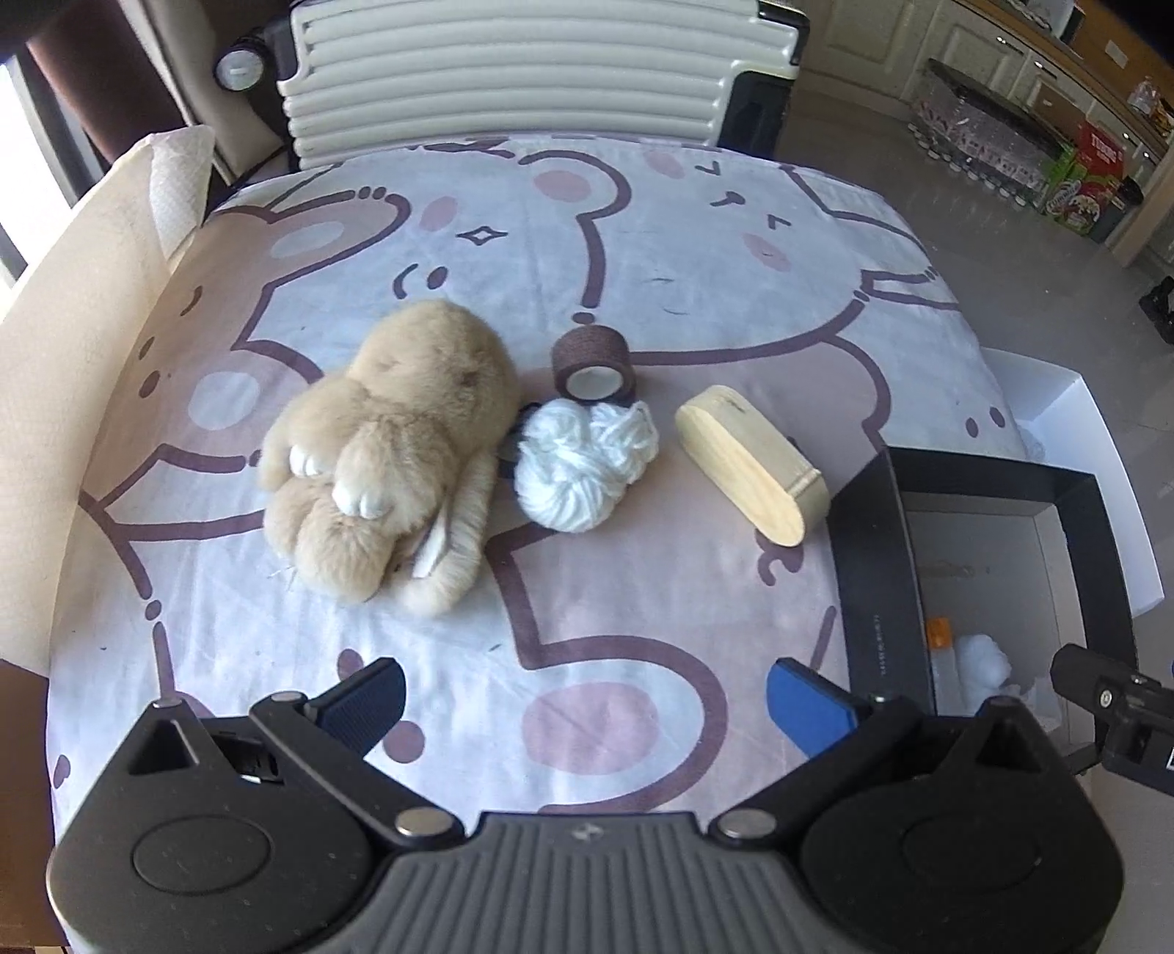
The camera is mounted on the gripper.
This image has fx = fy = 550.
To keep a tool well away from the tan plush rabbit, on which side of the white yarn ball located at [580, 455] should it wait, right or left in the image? right
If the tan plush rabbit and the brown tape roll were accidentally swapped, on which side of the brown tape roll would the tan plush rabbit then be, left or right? right
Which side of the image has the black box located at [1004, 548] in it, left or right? right
